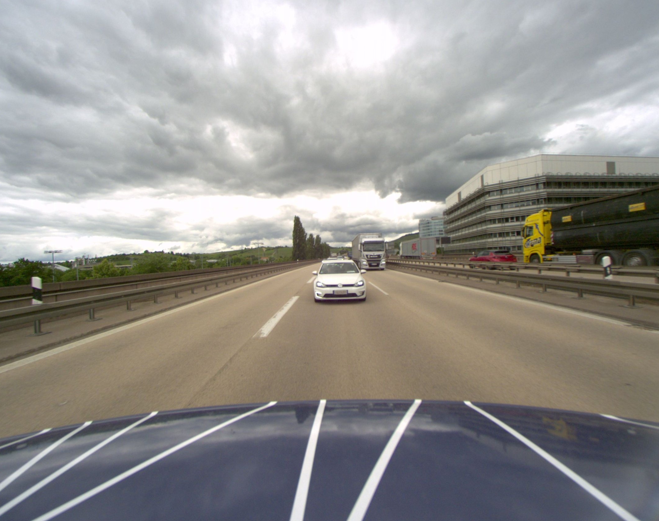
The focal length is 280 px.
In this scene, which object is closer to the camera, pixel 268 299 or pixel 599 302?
pixel 599 302

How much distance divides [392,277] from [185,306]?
46.6 ft

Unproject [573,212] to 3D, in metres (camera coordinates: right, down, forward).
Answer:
(14.59, -2.84, 17.12)

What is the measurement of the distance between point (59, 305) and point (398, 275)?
1972 cm

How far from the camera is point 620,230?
45.5ft

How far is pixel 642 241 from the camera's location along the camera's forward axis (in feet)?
42.4

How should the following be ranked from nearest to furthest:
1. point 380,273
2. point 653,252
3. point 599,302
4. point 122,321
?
1. point 122,321
2. point 599,302
3. point 653,252
4. point 380,273

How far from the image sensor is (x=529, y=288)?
11071mm

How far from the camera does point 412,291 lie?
1300 cm

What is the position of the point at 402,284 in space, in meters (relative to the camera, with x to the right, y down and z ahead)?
(4.10, 1.35, 15.91)

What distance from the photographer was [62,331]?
6622 mm

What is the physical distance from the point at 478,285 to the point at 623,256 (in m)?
7.57

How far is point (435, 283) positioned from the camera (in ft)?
51.3

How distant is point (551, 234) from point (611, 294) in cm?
1346

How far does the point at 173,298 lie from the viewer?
11632mm

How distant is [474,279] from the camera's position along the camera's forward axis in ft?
50.4

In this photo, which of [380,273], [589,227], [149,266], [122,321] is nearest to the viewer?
[122,321]

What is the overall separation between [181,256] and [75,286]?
218 feet

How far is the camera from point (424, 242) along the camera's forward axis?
4419cm

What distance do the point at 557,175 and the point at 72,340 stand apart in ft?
335

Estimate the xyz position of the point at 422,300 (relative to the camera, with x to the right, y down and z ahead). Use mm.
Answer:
(3422, 1480, 10480)

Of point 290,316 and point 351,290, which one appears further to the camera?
point 351,290

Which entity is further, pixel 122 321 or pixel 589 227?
pixel 589 227
